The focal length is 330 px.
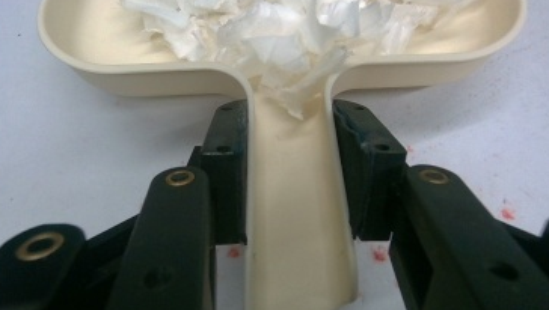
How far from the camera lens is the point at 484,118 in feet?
0.432

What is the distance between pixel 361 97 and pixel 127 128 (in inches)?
3.80

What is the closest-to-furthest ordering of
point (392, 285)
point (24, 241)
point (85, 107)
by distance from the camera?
point (24, 241) → point (392, 285) → point (85, 107)

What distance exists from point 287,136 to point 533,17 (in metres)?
0.130

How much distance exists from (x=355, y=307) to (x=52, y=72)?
0.158 metres

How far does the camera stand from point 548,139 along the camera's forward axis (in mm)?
129

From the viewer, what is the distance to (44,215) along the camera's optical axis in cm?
12.7

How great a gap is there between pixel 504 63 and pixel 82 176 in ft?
0.595

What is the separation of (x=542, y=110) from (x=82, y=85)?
0.632ft

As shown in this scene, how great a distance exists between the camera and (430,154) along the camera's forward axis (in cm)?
12.9

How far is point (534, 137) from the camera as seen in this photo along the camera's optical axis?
0.129 metres

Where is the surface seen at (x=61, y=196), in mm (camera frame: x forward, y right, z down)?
(129, -84, 16)

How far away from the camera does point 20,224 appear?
4.97 inches

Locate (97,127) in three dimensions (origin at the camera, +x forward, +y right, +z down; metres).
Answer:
(0.135, -0.074, -0.012)

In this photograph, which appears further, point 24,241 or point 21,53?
point 21,53

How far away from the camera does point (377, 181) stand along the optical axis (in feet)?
0.229

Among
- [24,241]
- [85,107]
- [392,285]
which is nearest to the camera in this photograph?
[24,241]

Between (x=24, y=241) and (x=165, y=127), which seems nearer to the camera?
(x=24, y=241)

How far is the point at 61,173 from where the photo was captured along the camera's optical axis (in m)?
0.131

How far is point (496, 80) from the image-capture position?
13.6 cm

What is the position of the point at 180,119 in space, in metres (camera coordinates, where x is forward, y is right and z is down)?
(0.135, -0.039, -0.015)

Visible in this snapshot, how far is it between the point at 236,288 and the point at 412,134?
90 millimetres

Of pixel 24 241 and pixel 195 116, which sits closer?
pixel 24 241
